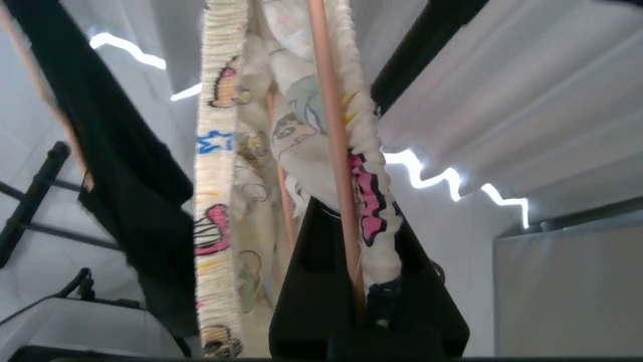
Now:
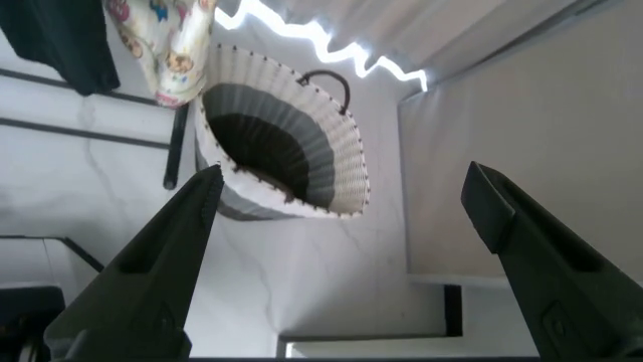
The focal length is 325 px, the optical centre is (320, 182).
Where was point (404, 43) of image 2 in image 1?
[507, 176]
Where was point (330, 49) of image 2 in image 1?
[423, 177]
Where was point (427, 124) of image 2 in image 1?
[531, 270]
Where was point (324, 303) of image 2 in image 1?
out of view
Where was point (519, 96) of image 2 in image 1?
out of view
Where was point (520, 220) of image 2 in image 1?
on the gripper
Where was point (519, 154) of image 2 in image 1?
out of view
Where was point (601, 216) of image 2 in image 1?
out of view
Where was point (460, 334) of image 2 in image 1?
out of view
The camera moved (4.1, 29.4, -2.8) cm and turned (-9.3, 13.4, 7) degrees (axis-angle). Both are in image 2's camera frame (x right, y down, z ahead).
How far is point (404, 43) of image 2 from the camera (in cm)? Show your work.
Same point in image 1: (507, 176)
Lens distortion: small
Without the rotation = (507, 176) rotated by (9.3, -13.4, -7) degrees = (414, 109)
Parallax in y = 109 - 43 = 66 px
Pixels from centre = 109 - 182 = -73 px
Depth = (focal length · move down - pixels from centre · move ahead) / parallax = (325 · 29.4 - (-73) · (-2.8)) / 66 = (9555 - 204.4) / 66 = 9350.6 / 66 = 141.7 cm
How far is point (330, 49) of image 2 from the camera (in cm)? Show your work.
Same point in image 1: (423, 177)
Lens distortion: small
Without the rotation = (423, 177) rotated by (9.3, -13.4, -7) degrees = (340, 117)
Parallax in y = 117 - 49 = 68 px
Pixels from centre = 117 - 182 = -65 px
Depth = (focal length · move down - pixels from centre · move ahead) / parallax = (325 · 29.4 - (-65) · (-2.8)) / 68 = (9555 - 182) / 68 = 9373 / 68 = 137.8 cm
